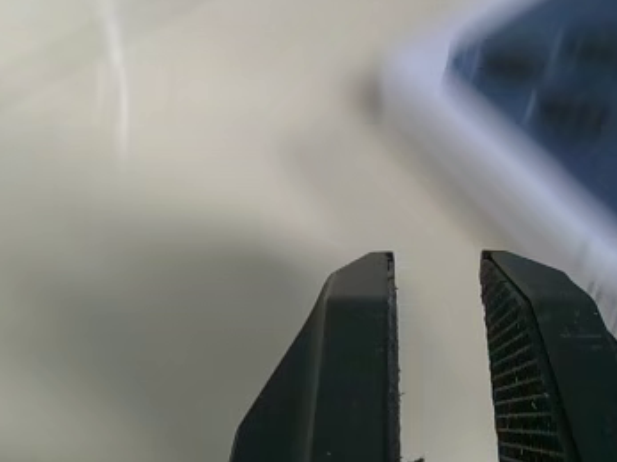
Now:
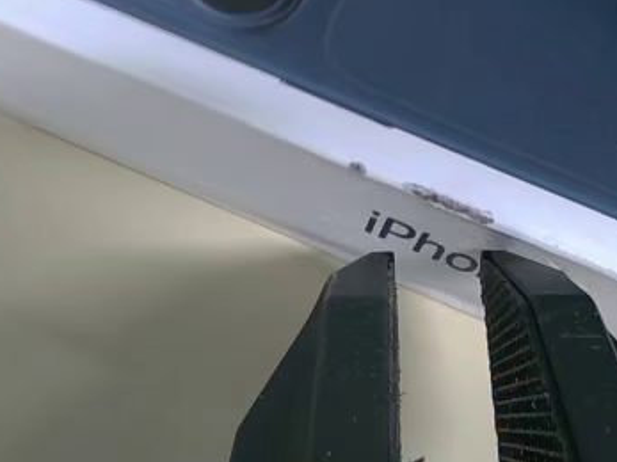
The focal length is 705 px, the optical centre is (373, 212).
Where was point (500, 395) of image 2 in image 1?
on the gripper
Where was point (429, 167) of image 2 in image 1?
out of view
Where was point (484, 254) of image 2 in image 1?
on the gripper
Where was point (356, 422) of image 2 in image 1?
on the gripper
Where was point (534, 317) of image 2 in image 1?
on the gripper
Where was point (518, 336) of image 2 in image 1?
on the gripper
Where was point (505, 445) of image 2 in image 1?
on the gripper
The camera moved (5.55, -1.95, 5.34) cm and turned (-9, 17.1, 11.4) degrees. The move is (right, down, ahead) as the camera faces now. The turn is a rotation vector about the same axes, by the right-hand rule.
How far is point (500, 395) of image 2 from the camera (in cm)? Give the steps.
In image 1: it moves with the camera, so can't triangulate
Depth: about 8.8 cm
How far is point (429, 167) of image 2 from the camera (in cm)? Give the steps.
In image 1: out of view, so can't triangulate
Depth: about 9.3 cm
